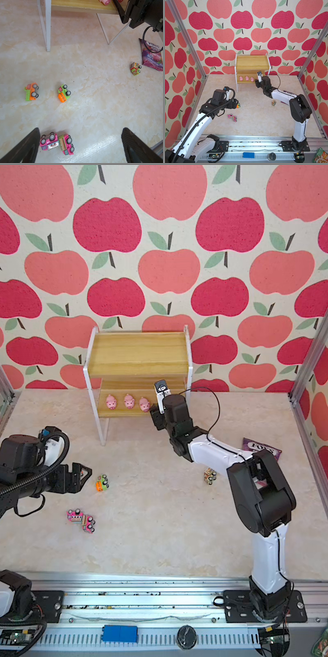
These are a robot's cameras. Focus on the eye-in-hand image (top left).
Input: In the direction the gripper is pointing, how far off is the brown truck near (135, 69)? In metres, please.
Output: ~0.329 metres
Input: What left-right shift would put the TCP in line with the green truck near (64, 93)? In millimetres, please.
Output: 53 millimetres to the left
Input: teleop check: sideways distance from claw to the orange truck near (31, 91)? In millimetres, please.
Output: 139 millimetres to the left
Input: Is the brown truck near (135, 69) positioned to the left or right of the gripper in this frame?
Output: right
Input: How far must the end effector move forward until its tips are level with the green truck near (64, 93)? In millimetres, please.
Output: ~180 millimetres
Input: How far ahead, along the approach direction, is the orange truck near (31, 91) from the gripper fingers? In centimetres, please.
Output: ~15.7 centimetres
